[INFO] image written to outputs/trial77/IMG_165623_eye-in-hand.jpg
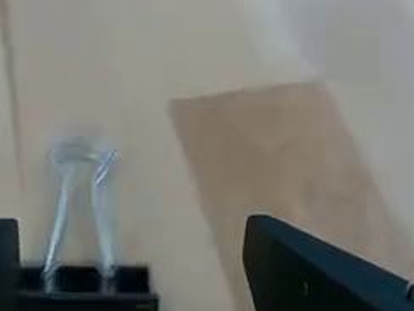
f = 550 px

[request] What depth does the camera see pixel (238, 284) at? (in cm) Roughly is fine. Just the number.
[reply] 13
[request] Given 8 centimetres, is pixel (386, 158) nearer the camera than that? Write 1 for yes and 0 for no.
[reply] 0
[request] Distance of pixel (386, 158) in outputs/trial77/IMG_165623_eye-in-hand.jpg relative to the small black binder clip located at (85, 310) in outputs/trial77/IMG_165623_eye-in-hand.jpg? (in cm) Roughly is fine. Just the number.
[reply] 9
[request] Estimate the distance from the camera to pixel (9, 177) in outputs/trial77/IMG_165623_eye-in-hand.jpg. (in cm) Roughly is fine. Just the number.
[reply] 14
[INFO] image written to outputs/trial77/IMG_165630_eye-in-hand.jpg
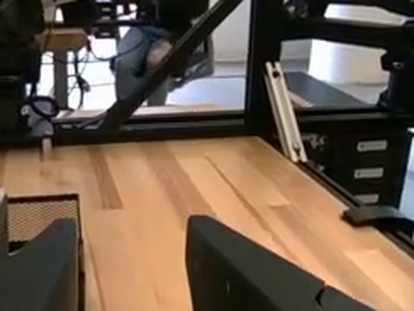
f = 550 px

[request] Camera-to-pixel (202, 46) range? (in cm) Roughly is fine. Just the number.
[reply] 82
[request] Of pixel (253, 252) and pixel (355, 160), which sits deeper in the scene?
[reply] pixel (355, 160)
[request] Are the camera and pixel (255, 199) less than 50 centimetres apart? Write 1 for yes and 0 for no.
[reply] 0
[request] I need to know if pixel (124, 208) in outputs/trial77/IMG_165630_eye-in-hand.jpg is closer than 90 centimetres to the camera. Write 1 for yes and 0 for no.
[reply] 1
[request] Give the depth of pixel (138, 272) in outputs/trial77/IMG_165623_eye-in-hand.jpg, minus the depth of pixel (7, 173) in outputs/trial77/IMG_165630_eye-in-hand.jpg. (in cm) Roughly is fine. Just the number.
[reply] -53
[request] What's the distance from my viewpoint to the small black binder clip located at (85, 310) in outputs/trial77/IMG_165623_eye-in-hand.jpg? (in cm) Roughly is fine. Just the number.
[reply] 11
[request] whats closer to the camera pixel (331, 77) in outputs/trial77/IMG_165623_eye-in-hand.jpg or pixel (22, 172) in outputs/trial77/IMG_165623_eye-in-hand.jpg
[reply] pixel (22, 172) in outputs/trial77/IMG_165623_eye-in-hand.jpg
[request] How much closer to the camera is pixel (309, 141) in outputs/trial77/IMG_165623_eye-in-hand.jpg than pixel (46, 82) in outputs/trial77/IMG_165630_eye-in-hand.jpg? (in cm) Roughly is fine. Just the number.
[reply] 83
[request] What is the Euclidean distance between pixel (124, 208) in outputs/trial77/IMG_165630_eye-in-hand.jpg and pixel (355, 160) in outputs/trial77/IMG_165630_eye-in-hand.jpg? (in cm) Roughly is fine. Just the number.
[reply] 46
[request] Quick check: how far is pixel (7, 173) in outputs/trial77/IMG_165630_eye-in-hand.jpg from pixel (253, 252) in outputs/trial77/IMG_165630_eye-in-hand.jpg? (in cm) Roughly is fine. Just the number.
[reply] 62
